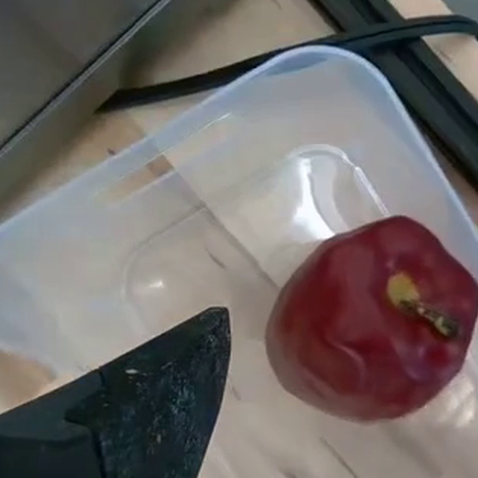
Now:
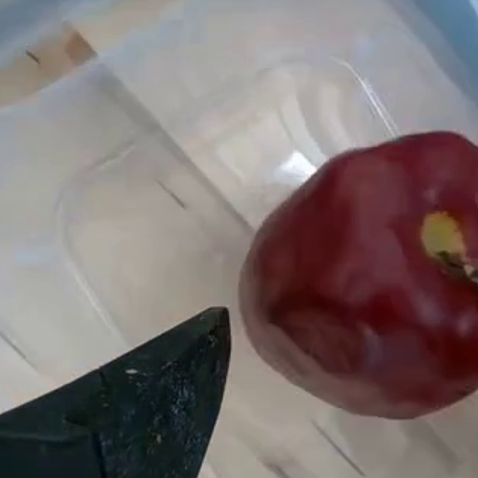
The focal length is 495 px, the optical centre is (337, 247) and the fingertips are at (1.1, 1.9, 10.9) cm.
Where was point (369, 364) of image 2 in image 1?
[361, 382]
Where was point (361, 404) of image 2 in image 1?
[360, 412]
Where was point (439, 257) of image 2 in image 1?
[401, 304]
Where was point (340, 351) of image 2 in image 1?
[345, 378]
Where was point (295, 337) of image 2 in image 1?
[316, 374]
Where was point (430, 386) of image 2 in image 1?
[404, 392]
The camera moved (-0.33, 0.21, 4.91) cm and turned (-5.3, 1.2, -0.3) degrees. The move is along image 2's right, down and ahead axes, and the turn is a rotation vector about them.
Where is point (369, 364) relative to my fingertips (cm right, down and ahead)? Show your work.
Match in image 1: (361, 382)
Lens distortion: small
Corrected for the turn = (361, 382) rotated by (5.3, -1.2, 0.3) degrees = (350, 334)
Disparity in y = 334 - 364 = -30 px
Pixels from centre = 334 - 247 = 87 px
Depth = (focal length · move down - pixels from centre · move ahead) / disparity = (495 · 0.21 - 87 · 4.91) / (-30) = (103.95 - 427.17) / (-30) = -323.22 / (-30) = 10.8 cm
Right of the camera = (x - centre x) · depth / focal length = (369 - 337) · 10.8 / 495 = 0.7 cm
Down from the camera = (y - centre y) · depth / focal length = (364 - 247) · 10.8 / 495 = 2.6 cm
From the fingertips = (right, down, depth) - fingertips = (0.7, 2.6, 10.8) - (1.1, 1.9, 10.9) = (-0.4, 0.7, -0.1) cm
Between the fingers? yes
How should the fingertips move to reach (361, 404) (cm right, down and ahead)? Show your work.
Match in image 1: (360, 412)
Lens distortion: small
Corrected for the turn = (360, 412) rotated by (5.3, -1.2, 0.3) degrees = (348, 362)
Disparity in y = 362 - 404 = -42 px
Pixels from centre = 362 - 247 = 115 px
Depth = (focal length · move down - pixels from centre · move ahead) / disparity = (495 · 0.21 - 115 · 4.91) / (-42) = (103.95 - 564.65) / (-42) = -460.7 / (-42) = 11.0 cm
Right of the camera = (x - centre x) · depth / focal length = (361 - 337) · 11.0 / 495 = 0.5 cm
Down from the camera = (y - centre y) · depth / focal length = (404 - 247) · 11.0 / 495 = 3.5 cm
From the fingertips = (right, down, depth) - fingertips = (0.5, 3.5, 11.0) - (1.1, 1.9, 10.9) = (-0.6, 1.6, 0.1) cm
Between the fingers? maybe
